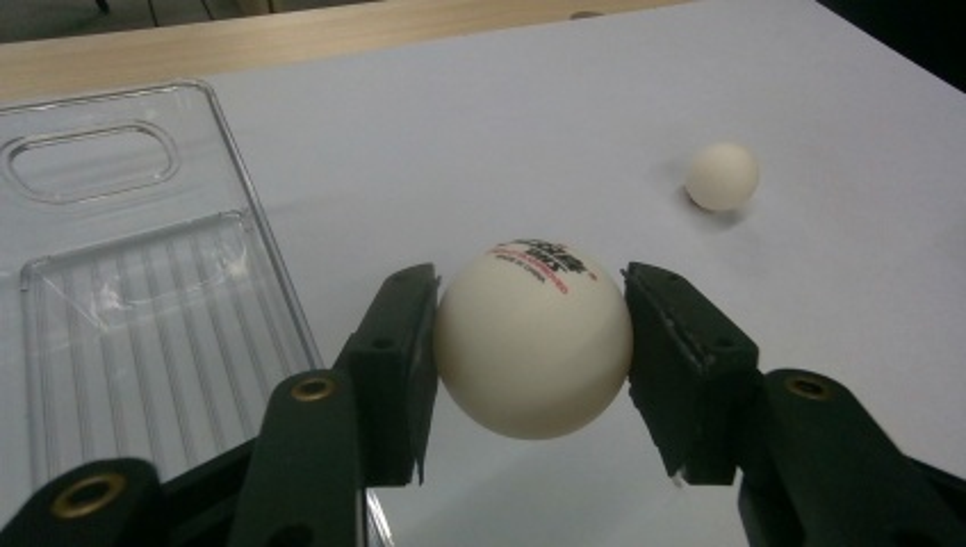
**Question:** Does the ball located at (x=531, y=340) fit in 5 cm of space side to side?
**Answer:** yes

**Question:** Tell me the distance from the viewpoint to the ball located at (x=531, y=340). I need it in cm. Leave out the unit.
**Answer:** 7.3

